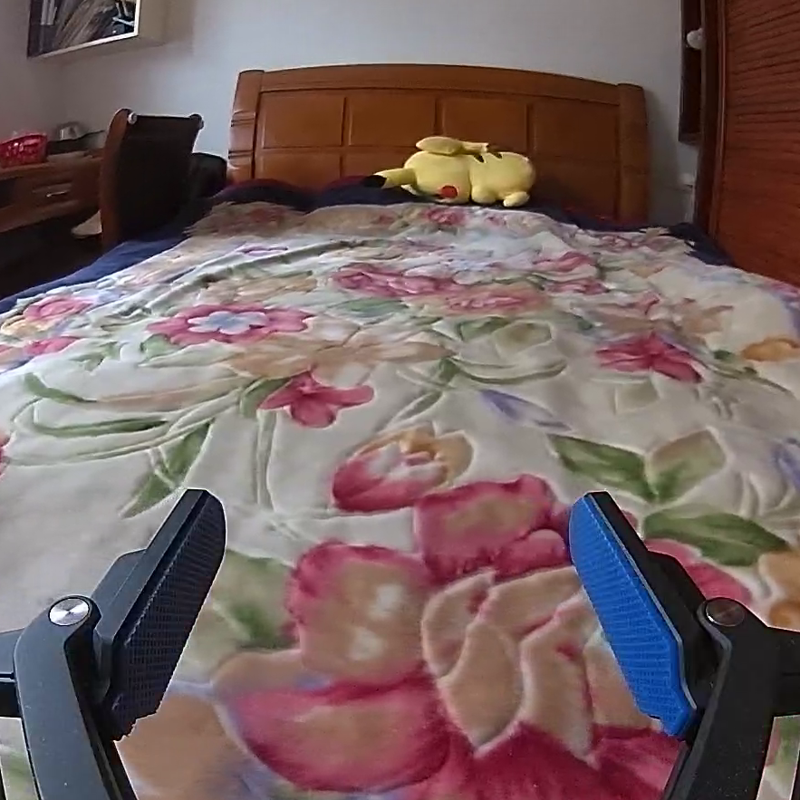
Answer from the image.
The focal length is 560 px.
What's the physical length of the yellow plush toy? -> 1.2 feet
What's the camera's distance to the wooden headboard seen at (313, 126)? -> 5.7 feet
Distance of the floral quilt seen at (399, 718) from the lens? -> 0.7 feet
